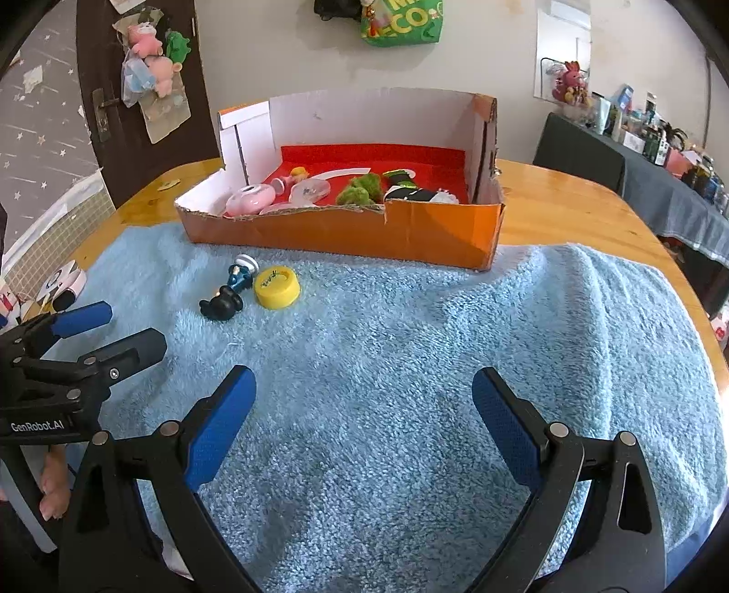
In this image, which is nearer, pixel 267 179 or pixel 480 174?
pixel 480 174

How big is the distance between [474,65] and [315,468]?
1.332 metres

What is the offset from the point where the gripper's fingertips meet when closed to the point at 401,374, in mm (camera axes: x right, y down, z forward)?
(19, 3, 5)

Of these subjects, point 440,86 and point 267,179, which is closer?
point 267,179

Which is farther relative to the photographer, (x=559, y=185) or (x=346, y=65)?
(x=346, y=65)

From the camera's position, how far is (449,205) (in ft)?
0.482

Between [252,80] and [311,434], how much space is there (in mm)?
1534

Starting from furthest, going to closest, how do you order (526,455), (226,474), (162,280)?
(162,280) → (226,474) → (526,455)

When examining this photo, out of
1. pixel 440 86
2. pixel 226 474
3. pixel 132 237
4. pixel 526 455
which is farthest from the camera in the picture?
pixel 440 86

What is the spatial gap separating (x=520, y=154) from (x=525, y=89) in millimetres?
322

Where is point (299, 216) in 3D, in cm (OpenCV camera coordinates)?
(-3.8, -4.8, 16.8)

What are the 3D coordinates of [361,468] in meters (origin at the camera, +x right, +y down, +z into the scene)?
(0.000, 0.074, 0.103)

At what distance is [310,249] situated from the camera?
20.4cm

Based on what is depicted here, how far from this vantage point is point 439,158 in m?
0.308

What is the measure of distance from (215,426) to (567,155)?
1.191 meters

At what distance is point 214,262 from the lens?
20.8 centimetres

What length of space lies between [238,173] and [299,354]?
9.58 inches

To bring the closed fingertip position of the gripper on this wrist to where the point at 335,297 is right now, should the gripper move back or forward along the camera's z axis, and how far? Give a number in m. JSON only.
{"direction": "forward", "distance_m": 0.044}

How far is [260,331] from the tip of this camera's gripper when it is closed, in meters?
0.070

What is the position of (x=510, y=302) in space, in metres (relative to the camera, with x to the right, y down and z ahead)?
(0.092, 0.005, 0.158)

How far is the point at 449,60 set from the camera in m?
0.825

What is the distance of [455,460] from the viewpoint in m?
0.101

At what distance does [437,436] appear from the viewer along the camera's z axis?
111 mm

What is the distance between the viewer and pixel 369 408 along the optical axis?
4.85 inches

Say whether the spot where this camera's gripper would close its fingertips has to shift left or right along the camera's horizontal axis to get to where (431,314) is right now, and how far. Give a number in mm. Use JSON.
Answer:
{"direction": "right", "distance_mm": 39}

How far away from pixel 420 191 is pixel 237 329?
0.175m

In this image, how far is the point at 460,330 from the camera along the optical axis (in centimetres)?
14.8
